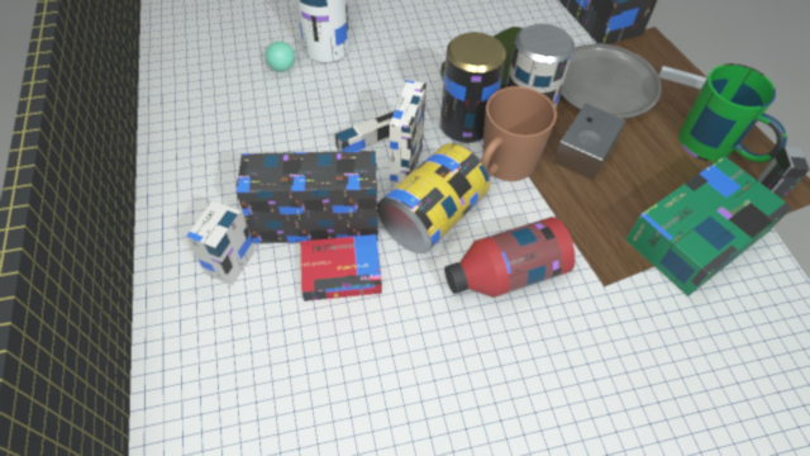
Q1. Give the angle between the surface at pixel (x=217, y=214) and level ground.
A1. 0°

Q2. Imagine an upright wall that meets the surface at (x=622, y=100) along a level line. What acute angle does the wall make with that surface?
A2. 90°

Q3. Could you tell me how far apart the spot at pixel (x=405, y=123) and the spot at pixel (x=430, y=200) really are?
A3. 85 millimeters

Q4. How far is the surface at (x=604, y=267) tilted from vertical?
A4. 90°

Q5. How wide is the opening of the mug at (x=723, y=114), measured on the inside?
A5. 69 millimeters

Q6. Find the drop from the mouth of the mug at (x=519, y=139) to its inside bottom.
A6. 76 millimeters

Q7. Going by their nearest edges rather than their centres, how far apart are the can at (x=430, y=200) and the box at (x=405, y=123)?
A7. 7 millimeters

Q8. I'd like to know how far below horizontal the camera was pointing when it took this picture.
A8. 56°

